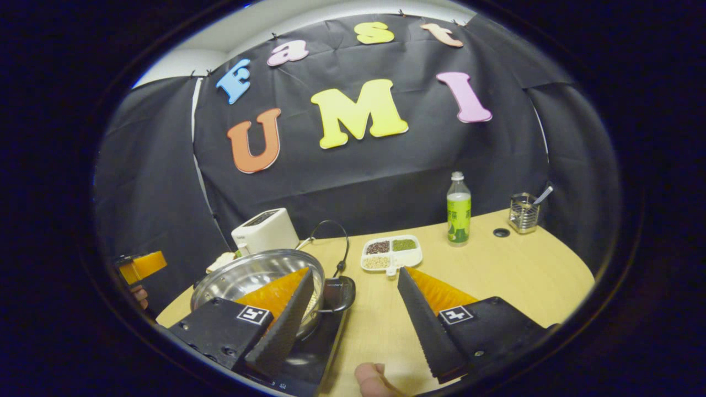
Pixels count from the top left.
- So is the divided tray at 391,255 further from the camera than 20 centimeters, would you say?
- yep
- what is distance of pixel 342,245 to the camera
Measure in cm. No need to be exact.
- The camera sees pixel 342,245 at a depth of 56 centimeters.
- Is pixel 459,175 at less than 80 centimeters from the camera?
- yep
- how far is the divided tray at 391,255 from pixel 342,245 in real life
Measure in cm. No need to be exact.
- The distance of pixel 342,245 from the divided tray at 391,255 is about 19 centimeters.
